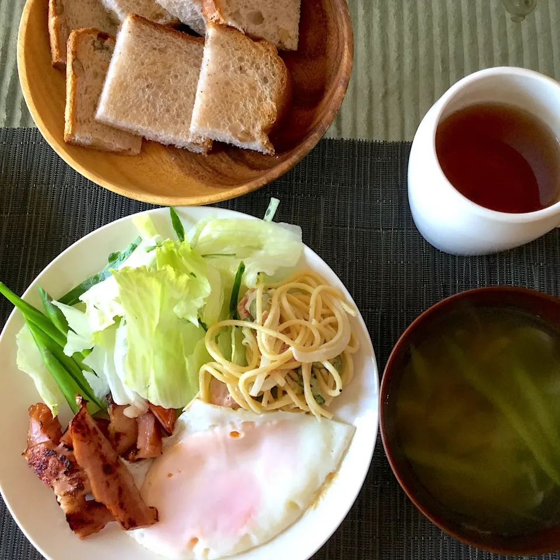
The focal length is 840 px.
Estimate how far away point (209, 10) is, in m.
0.508
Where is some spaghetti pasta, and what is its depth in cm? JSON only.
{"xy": [286, 348], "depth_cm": 49.6}
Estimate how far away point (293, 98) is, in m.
0.525
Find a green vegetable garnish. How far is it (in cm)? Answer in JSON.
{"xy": [57, 371], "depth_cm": 49.2}
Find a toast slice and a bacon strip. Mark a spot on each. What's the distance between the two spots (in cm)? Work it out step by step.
Toast slice: at (153, 83), depth ≈ 51.7 cm
Bacon strip: at (63, 473), depth ≈ 47.6 cm
Difference across the image ≈ 23.6 cm
Depth difference = 51.7 - 47.6 = 4.1 cm
Distance = sqrt(difference across the image^2 + depth difference^2) = sqrt(23.6^2 + 4.1^2) = 24.0 cm
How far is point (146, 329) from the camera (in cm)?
48.2
